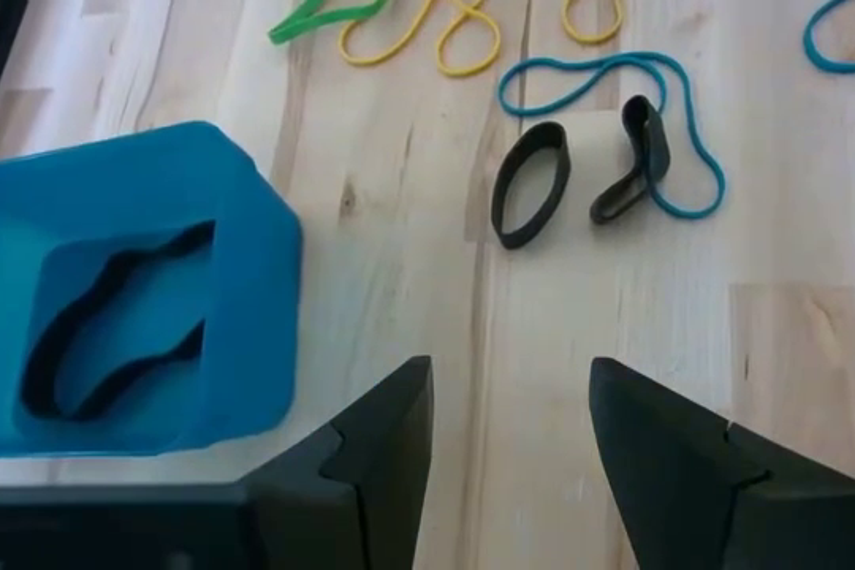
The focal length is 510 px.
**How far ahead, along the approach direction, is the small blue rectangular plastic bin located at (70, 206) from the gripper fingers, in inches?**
6.2 inches

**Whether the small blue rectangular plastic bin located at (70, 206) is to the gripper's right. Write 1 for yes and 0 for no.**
0

